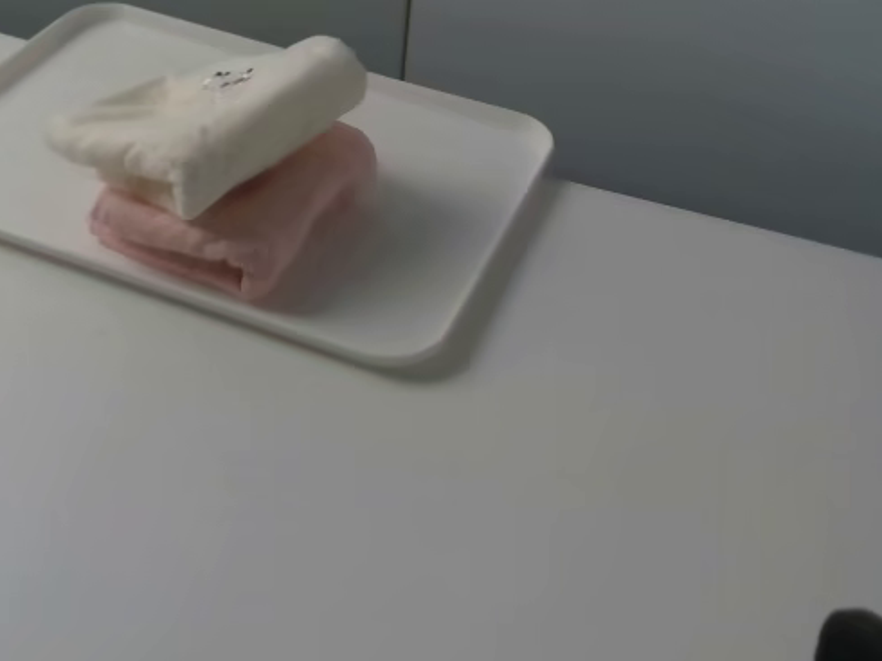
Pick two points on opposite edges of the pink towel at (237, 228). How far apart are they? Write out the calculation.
Actual size ≈ 15.2 cm
Endpoints: (129, 258), (362, 194)
Size in pixels = √((362 − 129)² + (258 − 194)²) = 242 px
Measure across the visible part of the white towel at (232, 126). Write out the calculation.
Actual size ≈ 16.1 cm
Endpoints: (103, 176), (365, 76)
Size in pixels = √((365 − 103)² + (176 − 76)²) = 280 px
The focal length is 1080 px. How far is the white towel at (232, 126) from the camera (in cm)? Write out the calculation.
Depth = focal length × actual size ÷ size in pixels = 1080 × 16.1 ÷ 280 = 62.1 cm
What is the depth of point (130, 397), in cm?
56.3
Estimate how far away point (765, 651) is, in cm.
47.8
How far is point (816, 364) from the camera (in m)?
0.60
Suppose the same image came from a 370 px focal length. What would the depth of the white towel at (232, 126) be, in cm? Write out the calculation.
Depth = focal length × actual size ÷ size in pixels = 370 × 16.1 ÷ 280 = 21.3 cm
